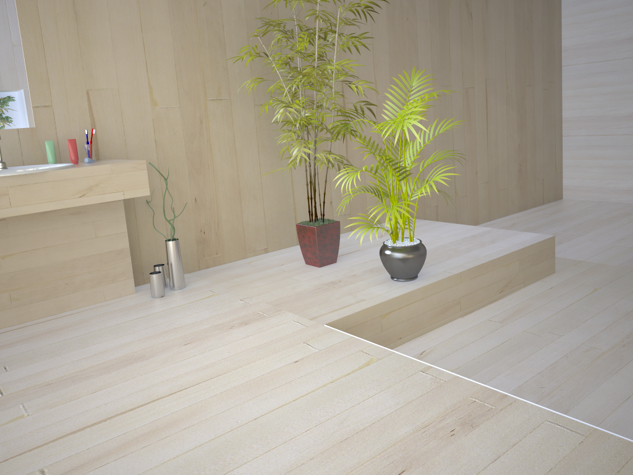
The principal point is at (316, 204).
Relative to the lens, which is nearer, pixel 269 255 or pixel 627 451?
pixel 627 451

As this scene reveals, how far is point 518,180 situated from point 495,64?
1.28 meters

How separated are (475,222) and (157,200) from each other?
131 inches

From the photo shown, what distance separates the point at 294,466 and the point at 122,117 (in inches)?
92.2

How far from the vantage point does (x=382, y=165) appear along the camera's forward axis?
3.03 metres

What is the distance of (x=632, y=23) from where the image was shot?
5673 millimetres

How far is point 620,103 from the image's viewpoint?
5890mm

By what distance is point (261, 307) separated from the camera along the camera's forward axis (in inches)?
108

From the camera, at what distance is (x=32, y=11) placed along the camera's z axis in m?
2.83

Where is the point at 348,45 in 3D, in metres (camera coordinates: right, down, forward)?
(0.20, -0.98, 3.38)

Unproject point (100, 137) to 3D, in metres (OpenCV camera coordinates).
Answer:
(-1.22, -0.38, 3.10)

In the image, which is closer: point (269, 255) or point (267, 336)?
point (267, 336)

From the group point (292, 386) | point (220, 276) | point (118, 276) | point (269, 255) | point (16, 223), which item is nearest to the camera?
point (292, 386)

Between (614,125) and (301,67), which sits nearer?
(301,67)

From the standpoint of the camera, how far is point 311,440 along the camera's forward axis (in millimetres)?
1580

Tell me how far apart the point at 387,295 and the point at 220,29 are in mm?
2005

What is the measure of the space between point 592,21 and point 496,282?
411 centimetres

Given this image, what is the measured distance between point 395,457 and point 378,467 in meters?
0.06

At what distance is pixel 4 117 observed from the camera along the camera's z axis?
2.79 metres

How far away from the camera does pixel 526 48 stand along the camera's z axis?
19.1ft

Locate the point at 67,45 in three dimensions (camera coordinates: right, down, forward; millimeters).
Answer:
(-1342, -858, 2952)

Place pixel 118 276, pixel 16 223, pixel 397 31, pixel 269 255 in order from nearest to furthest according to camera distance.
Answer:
1. pixel 16 223
2. pixel 118 276
3. pixel 269 255
4. pixel 397 31

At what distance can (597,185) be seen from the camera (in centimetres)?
621
